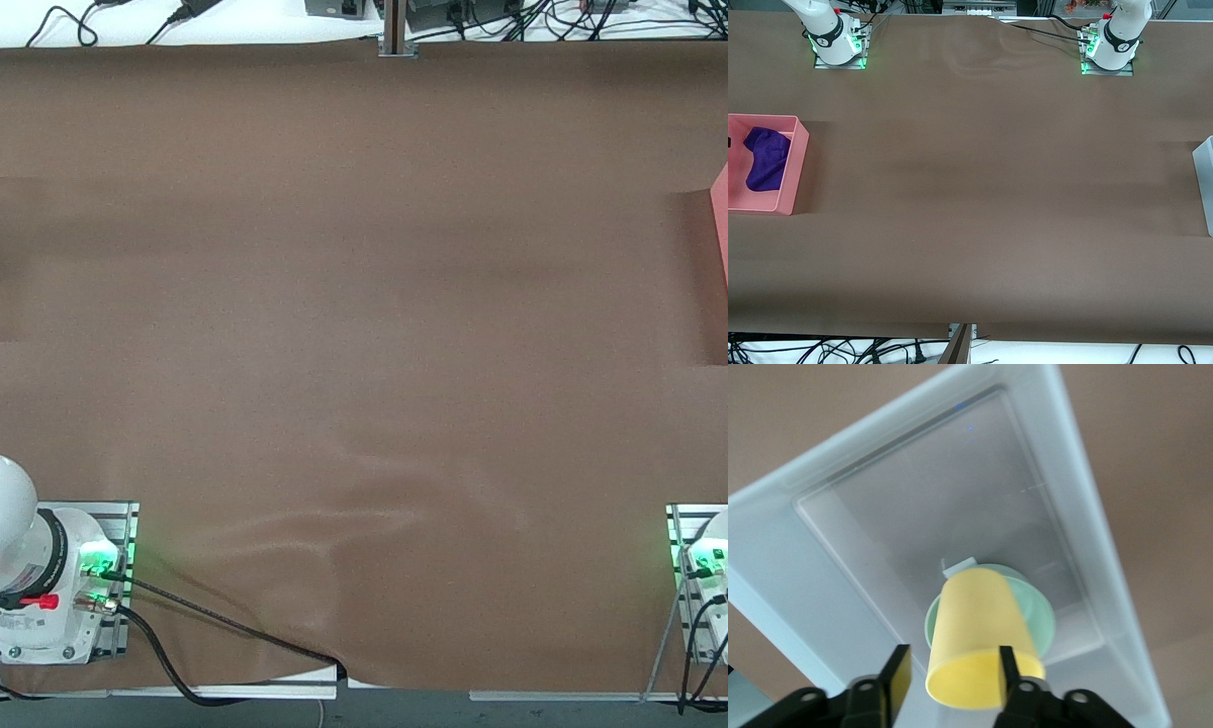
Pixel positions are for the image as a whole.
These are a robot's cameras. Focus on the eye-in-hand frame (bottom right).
Operator: Is the gripper currently to the right of the bowl at (1041, 609), so that it must move left? Answer yes or no.
Robot: no
Operator: What is the current distance between the fingertips and the cup at (973, 614) in metres? Digits only.
Robot: 0.055
Operator: Question for the scene: gripper goes 0.3 m ahead in its facing direction — is the bowl at (1041, 609) still beyond it? Answer yes or no.
Robot: no
